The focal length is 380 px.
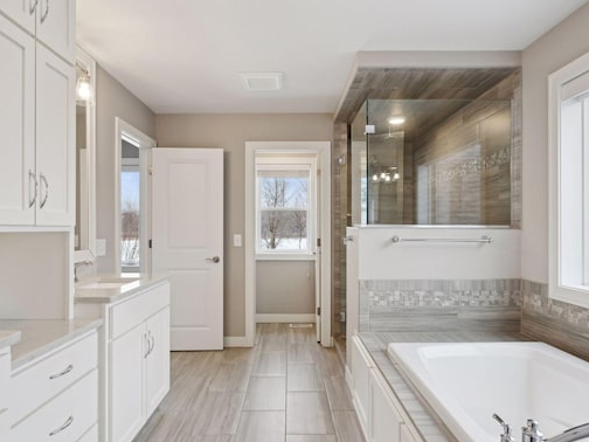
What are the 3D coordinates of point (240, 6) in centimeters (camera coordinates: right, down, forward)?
(-29, -114, 203)

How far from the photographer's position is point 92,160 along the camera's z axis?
8.53ft

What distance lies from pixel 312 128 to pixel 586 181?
7.76 ft

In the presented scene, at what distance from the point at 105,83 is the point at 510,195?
304cm

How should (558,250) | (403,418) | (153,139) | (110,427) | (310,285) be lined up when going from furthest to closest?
(310,285), (153,139), (558,250), (110,427), (403,418)

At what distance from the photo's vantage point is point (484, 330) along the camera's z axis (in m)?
2.59

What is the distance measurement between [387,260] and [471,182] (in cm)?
87

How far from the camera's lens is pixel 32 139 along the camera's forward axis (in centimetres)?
147

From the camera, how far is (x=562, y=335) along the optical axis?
2190 millimetres

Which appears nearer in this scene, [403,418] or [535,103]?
[403,418]

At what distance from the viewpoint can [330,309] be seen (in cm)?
387

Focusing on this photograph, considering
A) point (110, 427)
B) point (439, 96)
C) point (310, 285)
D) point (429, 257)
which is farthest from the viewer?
point (310, 285)

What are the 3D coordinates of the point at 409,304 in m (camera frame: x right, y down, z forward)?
(0.78, 0.57, 2.60)

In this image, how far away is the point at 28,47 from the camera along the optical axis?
4.73 ft

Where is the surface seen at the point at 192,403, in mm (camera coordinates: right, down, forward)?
(-717, 1279, 2607)

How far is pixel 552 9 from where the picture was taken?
2116mm

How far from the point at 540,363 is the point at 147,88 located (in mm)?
3340

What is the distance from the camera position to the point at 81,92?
237 cm

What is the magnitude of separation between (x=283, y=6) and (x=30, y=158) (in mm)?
1444

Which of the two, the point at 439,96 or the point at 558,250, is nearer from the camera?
the point at 558,250

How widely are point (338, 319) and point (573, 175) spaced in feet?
7.99

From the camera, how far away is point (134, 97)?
334 centimetres

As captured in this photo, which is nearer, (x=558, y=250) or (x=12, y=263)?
(x=12, y=263)
